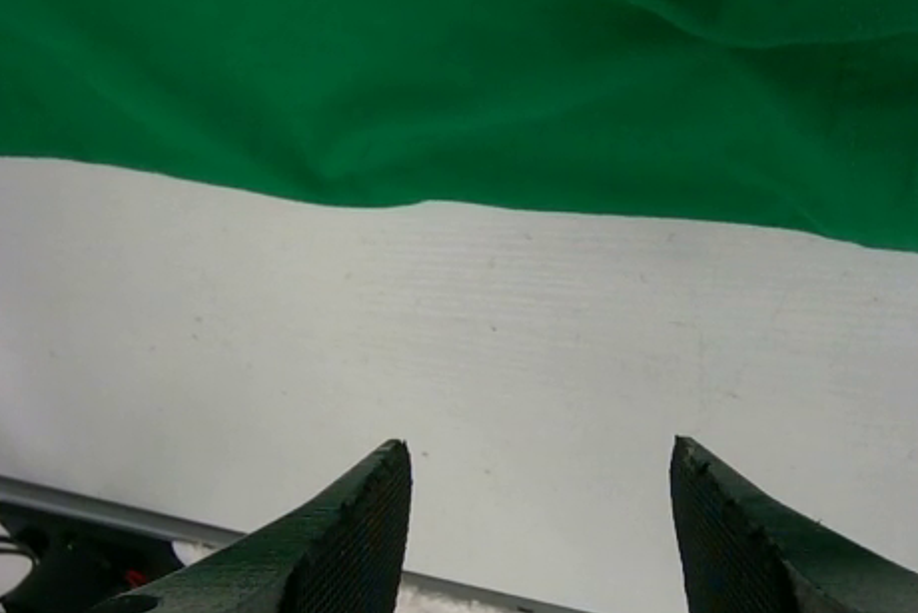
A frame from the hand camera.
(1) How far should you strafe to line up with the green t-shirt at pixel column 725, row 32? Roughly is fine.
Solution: 40 millimeters right
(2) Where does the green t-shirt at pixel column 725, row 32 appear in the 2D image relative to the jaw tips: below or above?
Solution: above
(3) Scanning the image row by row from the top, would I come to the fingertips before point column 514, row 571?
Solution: yes
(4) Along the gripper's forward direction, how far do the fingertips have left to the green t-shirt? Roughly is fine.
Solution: 77 millimeters
